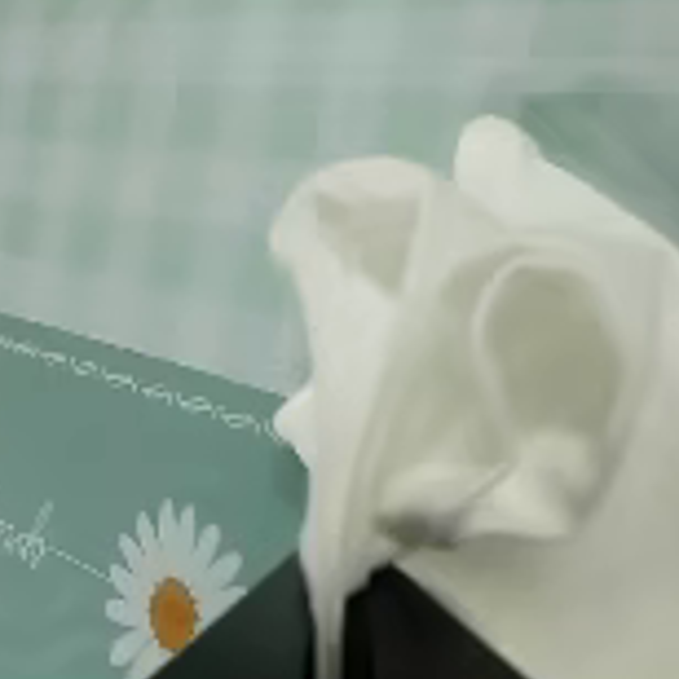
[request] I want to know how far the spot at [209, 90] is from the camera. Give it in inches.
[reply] Approximately 22.7 in
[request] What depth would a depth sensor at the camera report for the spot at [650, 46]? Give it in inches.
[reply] Approximately 16.2 in
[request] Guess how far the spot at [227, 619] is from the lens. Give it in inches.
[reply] Approximately 6.0 in
